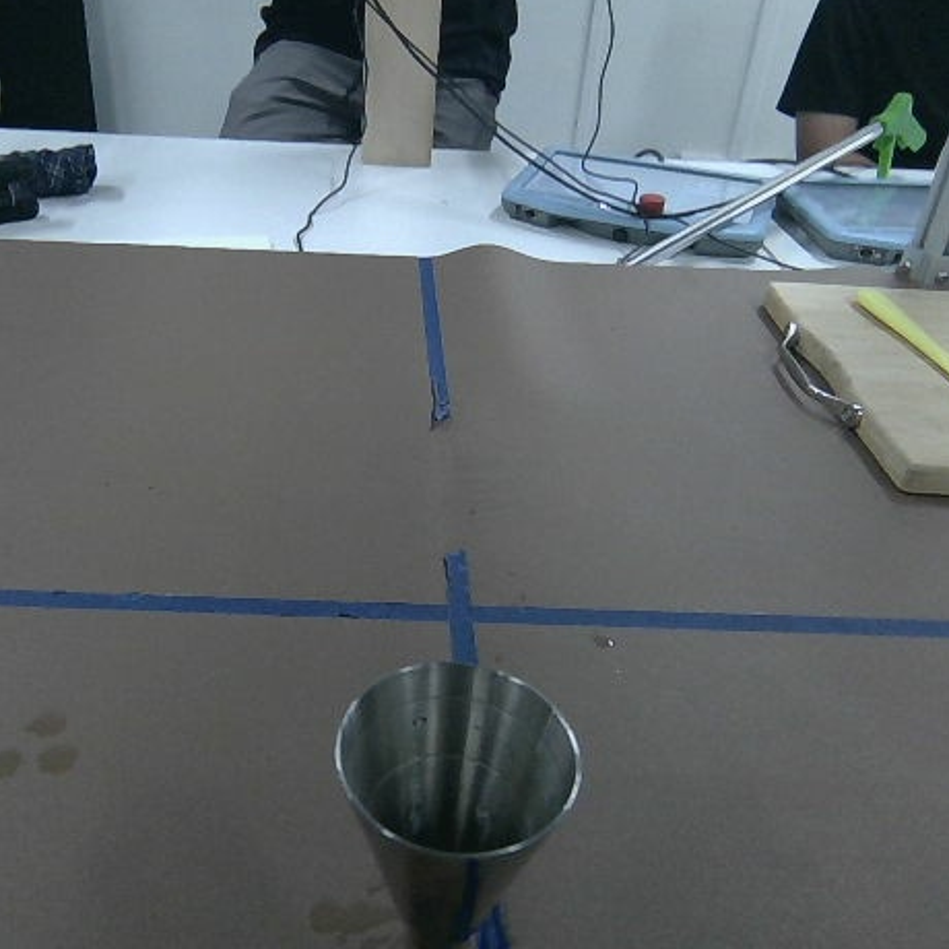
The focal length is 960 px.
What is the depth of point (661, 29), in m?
2.430
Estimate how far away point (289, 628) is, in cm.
38.4
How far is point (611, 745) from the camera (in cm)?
34.0
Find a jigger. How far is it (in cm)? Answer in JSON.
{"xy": [454, 758], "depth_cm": 21.5}
